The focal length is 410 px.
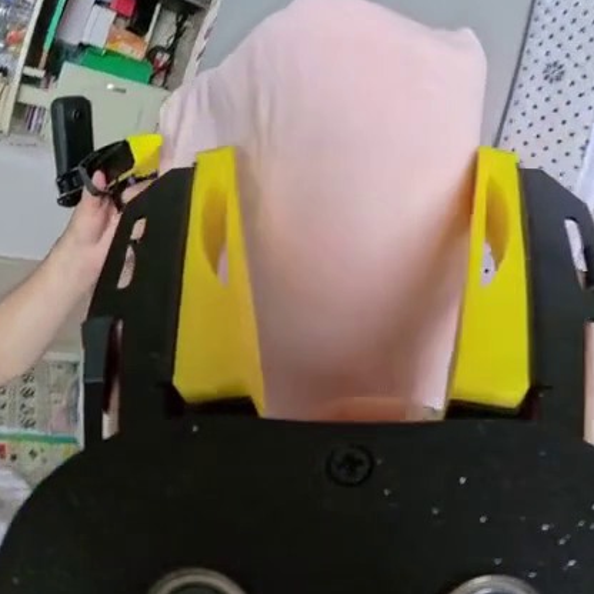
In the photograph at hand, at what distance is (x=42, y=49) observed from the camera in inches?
86.16

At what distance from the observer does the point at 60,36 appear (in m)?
2.27

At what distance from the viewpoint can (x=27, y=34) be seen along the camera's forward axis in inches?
77.99

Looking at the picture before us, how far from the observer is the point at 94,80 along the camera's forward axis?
2.33 metres

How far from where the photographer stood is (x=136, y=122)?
8.540ft
